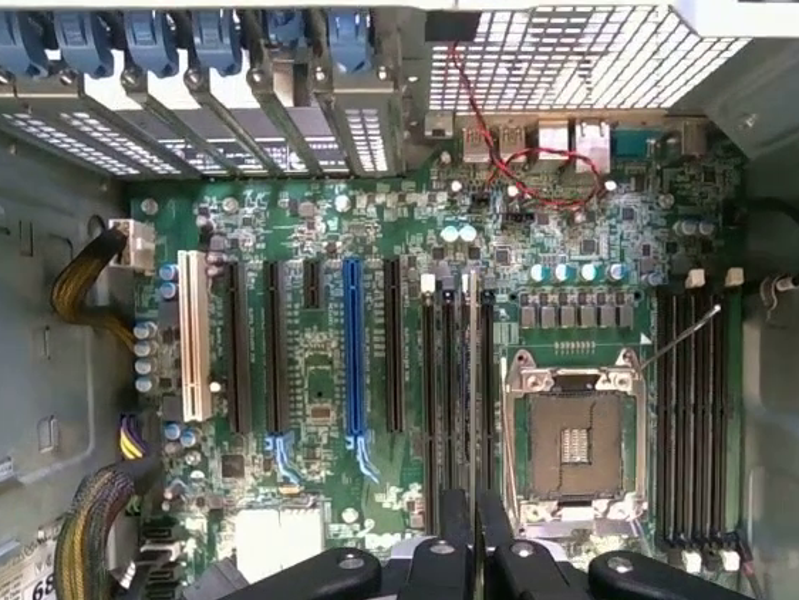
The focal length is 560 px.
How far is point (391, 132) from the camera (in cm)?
22.6
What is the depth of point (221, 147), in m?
0.24
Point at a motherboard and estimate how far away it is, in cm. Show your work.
Position in the image: (360, 347)
Opposite edges: (135, 367), (739, 341)
Size in the image = √((739 − 135)² + (367 − 341)²) = 605 px
Actual size ≈ 31.6 cm
Depth = focal length × actual size / size in the image = 560 × 31.6 / 605 = 29.2 cm
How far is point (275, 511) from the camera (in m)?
0.29
